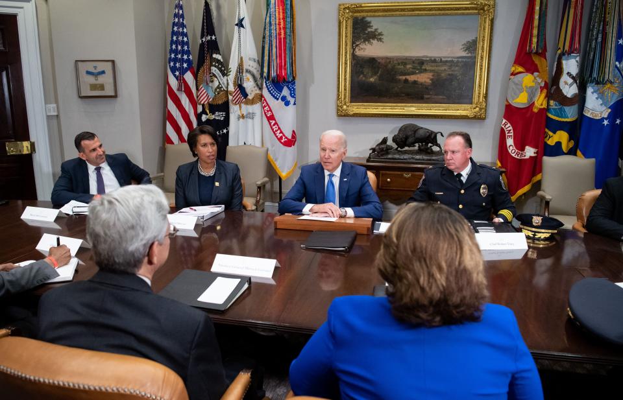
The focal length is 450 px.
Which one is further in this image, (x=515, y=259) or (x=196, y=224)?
(x=196, y=224)

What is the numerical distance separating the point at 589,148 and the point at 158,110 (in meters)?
4.56

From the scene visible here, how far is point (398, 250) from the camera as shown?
95cm

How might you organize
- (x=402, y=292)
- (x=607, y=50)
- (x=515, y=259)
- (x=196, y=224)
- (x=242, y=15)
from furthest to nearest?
(x=242, y=15) → (x=607, y=50) → (x=196, y=224) → (x=515, y=259) → (x=402, y=292)

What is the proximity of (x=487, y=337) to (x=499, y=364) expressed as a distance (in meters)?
0.06

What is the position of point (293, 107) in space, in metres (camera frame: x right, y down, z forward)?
(-0.20, -1.01, 4.91)

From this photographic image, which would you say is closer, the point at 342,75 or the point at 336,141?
the point at 336,141

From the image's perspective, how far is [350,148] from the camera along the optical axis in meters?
5.14

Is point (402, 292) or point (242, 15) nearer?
point (402, 292)

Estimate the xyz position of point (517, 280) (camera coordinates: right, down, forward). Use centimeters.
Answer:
(83, 32, 180)

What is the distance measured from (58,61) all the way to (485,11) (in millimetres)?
4429

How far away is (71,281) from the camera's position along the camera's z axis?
5.88ft

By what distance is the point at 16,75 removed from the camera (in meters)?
4.55

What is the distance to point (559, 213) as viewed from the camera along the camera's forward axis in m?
4.08

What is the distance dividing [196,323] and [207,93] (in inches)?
169

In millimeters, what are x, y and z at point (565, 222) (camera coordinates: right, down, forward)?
(2128, 185, 3748)

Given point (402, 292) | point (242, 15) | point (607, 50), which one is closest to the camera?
point (402, 292)

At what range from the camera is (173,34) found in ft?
16.1

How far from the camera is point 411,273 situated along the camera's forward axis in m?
0.92

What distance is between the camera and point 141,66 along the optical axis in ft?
15.6

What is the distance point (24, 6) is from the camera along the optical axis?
4.53 m

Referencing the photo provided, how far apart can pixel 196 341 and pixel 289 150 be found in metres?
4.00

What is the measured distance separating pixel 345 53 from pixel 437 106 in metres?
1.16
